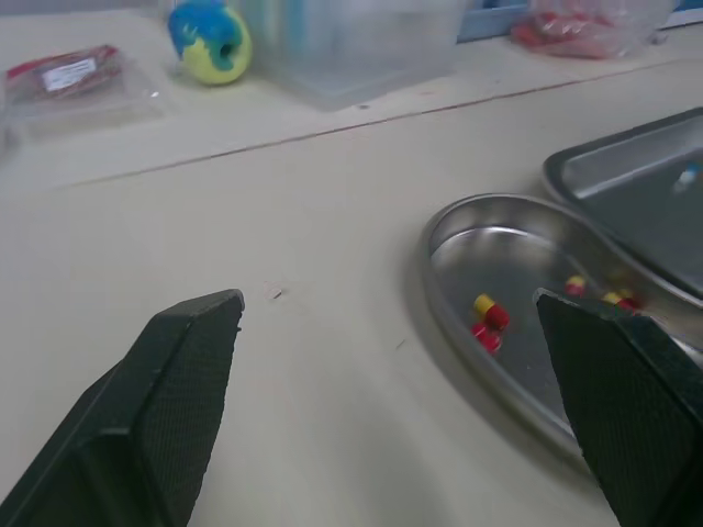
Point x=584, y=209 is at a depth of 10 inches.
Of point x=672, y=271 and point x=583, y=371, the one farther from the camera is point x=672, y=271.
Looking through the camera, point x=611, y=164 is about 12 inches away.
